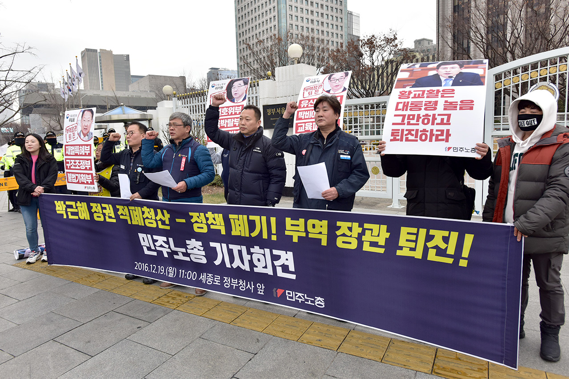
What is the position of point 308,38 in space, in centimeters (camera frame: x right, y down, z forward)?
(191, -1190, 2848)

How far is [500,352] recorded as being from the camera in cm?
232

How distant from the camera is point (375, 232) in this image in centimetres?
265

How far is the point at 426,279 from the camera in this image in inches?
99.1

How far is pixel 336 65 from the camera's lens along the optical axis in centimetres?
2561

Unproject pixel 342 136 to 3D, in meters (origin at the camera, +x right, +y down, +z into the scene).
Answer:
(0.53, -0.49, 3.34)

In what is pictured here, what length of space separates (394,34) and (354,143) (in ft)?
66.8

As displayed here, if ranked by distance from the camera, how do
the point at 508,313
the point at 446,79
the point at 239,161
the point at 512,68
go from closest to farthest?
the point at 508,313 < the point at 446,79 < the point at 239,161 < the point at 512,68

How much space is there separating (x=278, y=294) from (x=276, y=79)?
7.22 metres

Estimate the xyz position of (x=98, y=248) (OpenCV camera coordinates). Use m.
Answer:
(-2.25, 0.71, 4.39)

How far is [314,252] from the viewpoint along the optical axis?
2.95 meters

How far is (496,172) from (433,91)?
2.63ft

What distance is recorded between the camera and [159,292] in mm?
4020

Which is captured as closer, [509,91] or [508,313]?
[508,313]

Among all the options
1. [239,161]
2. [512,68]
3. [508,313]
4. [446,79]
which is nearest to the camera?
[508,313]

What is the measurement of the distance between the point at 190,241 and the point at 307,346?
1.54 m

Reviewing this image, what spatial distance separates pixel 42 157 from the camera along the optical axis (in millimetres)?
5004

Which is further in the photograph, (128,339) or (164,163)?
(164,163)

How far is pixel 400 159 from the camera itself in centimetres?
311

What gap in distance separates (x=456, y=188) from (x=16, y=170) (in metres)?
5.31

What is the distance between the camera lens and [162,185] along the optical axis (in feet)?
12.8

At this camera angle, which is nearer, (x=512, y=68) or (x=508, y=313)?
(x=508, y=313)

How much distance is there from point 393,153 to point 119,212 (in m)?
3.07
